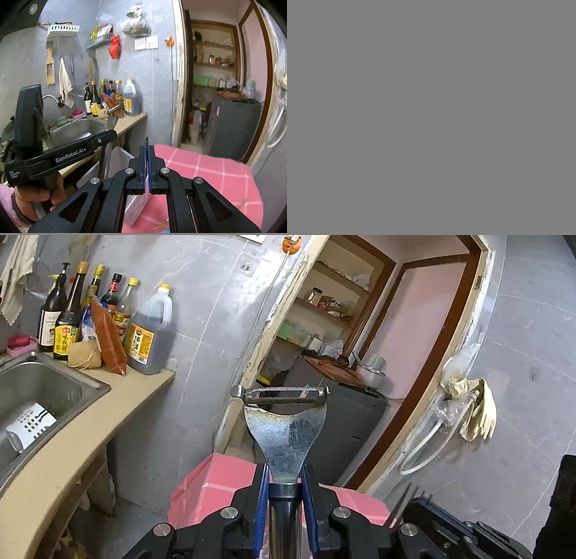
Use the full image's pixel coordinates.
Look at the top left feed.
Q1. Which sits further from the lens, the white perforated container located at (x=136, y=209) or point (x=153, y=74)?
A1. Point (x=153, y=74) is the more distant one.

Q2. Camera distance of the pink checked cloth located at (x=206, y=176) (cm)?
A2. Close to 28 cm.

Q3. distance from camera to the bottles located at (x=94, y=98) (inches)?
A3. It's 29 in away.

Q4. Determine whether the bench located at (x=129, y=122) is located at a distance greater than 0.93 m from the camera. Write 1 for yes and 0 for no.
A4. 0

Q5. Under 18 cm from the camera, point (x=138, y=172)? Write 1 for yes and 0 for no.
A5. 1

